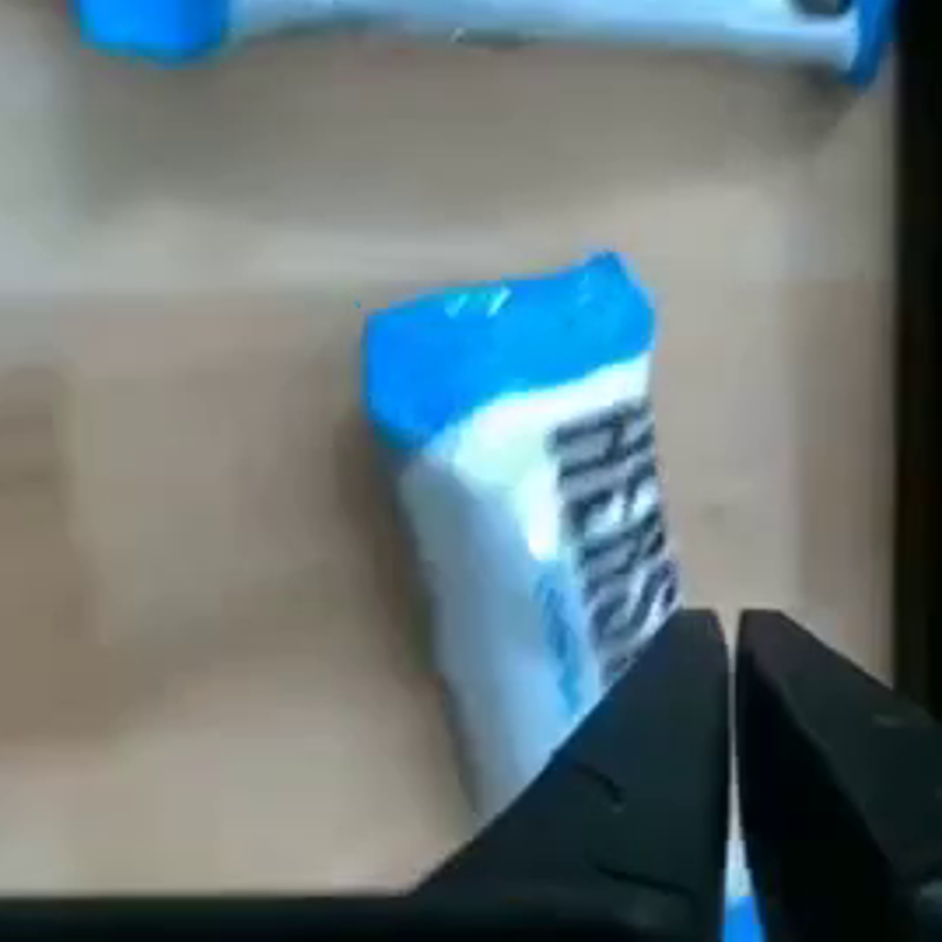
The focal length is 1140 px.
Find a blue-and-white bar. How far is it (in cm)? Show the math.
Position in the image: (537, 590)
Endpoints: (419, 566), (658, 500)
Span in the image = √((658 − 419)² + (566 − 500)²) = 248 px
Actual span ≈ 2.8 cm
Depth = focal length × actual span ÷ span in the image = 1140 × 2.8 ÷ 248 = 12.9 cm
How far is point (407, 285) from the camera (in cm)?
11.9
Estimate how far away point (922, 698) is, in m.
0.154
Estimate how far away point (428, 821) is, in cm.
12.7
